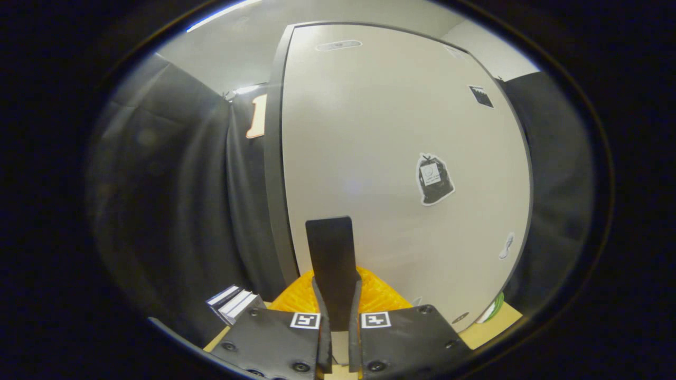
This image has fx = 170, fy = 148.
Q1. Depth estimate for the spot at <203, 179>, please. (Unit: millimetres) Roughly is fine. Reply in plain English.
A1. 548 mm or so.

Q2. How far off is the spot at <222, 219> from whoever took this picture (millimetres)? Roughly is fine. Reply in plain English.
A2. Estimated at 622 mm.

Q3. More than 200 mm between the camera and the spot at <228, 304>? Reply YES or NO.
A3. YES.

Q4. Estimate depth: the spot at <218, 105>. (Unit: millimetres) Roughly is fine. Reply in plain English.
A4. Depth: 584 mm.

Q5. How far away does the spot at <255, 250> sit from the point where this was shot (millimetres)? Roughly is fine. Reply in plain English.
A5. It's about 649 mm away.

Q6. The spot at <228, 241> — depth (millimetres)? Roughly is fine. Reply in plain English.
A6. 627 mm or so.

